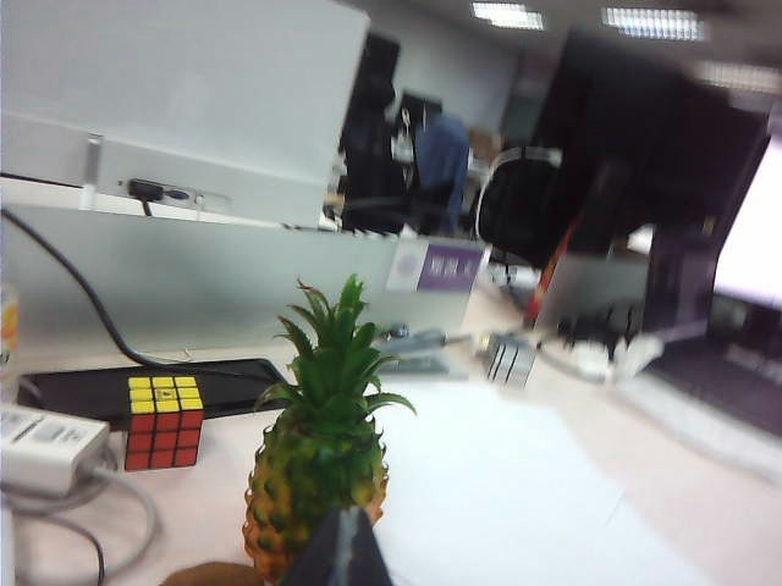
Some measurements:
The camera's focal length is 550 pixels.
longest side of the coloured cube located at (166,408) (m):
0.08
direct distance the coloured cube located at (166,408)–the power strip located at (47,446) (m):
0.09
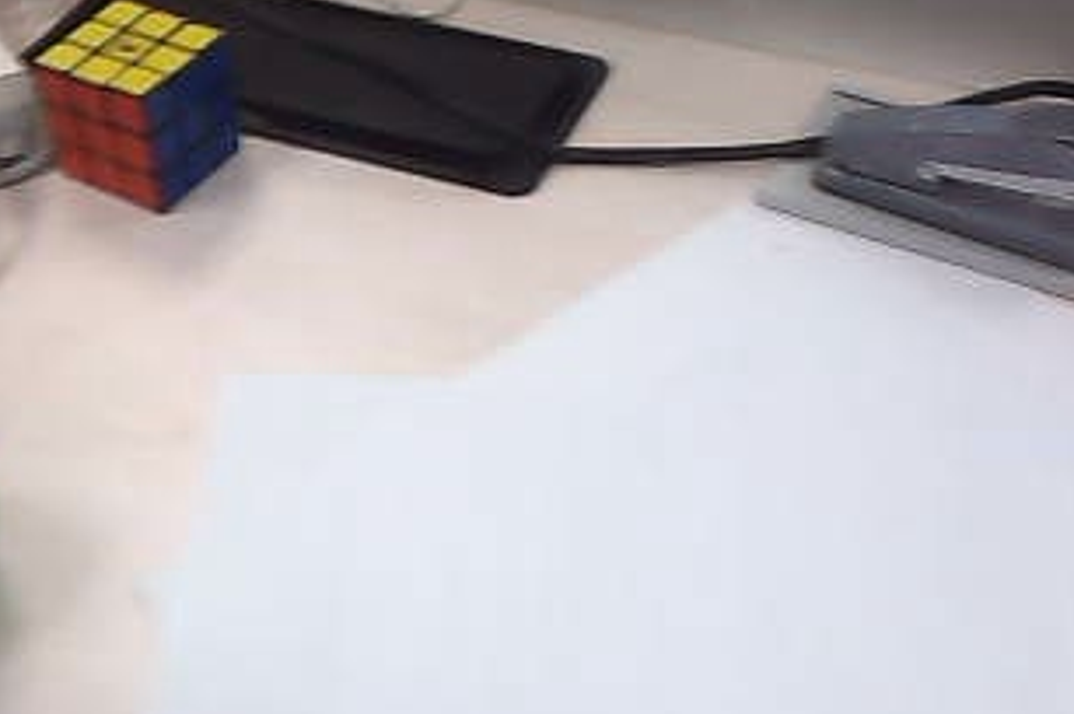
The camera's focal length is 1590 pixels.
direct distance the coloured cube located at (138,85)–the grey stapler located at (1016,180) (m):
0.35
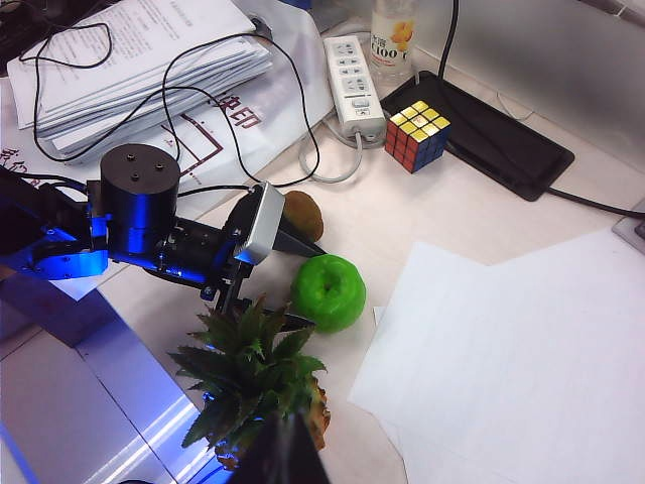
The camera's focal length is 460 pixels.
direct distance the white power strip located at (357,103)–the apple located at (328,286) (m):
0.29
